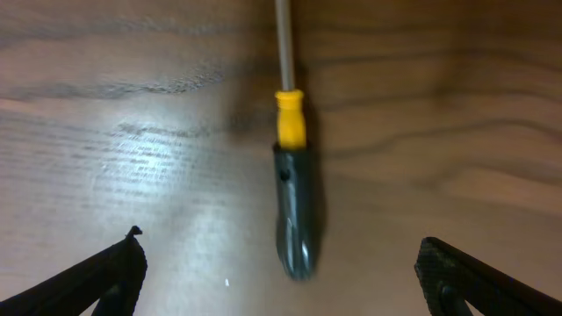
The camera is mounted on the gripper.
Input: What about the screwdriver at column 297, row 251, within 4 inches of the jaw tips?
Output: yes
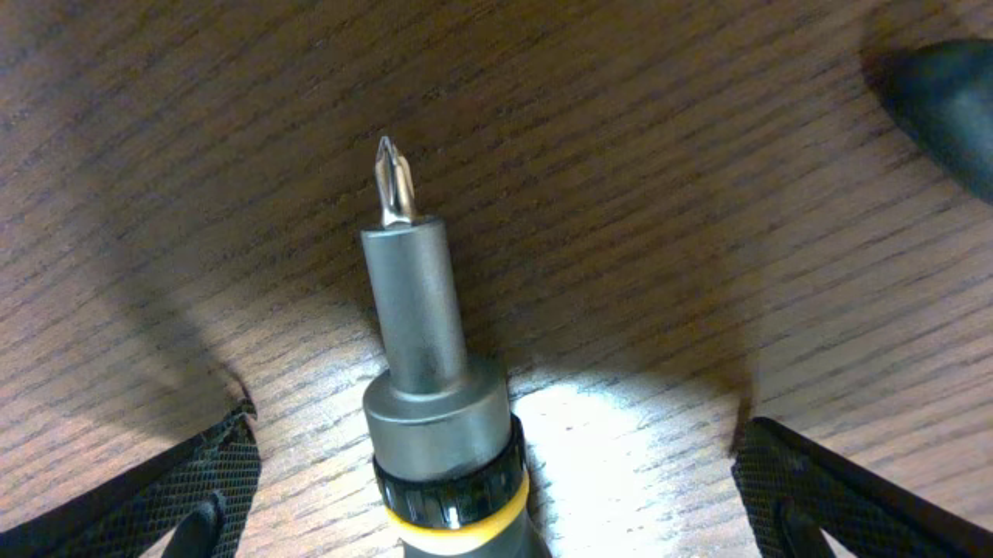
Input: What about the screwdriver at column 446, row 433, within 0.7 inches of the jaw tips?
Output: no
